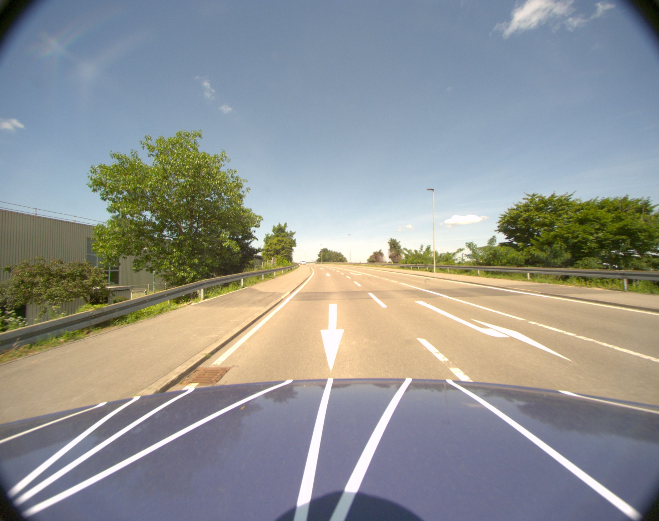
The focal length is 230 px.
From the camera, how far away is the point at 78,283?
12.7 m

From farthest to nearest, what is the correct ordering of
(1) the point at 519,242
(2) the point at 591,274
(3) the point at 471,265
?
(3) the point at 471,265, (1) the point at 519,242, (2) the point at 591,274

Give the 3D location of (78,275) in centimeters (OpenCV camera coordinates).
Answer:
(-1363, 65, 1249)

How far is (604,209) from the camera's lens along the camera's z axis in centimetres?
1267

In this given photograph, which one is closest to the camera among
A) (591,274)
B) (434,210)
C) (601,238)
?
(591,274)

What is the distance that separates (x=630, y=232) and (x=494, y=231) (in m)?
6.60

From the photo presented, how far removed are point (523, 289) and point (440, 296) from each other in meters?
4.17

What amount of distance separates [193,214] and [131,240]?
3.60m

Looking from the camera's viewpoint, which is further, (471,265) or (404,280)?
(471,265)

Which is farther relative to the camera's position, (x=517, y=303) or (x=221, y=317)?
(x=517, y=303)

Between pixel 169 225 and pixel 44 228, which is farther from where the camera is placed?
pixel 44 228

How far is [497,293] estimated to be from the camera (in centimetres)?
1018

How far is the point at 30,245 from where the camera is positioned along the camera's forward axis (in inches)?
832

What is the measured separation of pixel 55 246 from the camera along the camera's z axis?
2308 cm

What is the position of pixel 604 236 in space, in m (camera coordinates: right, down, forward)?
(13.46, -1.32, 11.37)

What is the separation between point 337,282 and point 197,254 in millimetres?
9571

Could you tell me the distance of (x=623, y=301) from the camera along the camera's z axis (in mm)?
7441

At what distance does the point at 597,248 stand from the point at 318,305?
13963 millimetres

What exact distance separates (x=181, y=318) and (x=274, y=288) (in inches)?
271

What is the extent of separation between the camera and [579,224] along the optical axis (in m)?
12.2

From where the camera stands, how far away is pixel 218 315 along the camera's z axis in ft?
22.1

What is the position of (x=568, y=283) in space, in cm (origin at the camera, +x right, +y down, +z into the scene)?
(1197, 101, 1167)

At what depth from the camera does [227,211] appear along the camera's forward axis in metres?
16.3
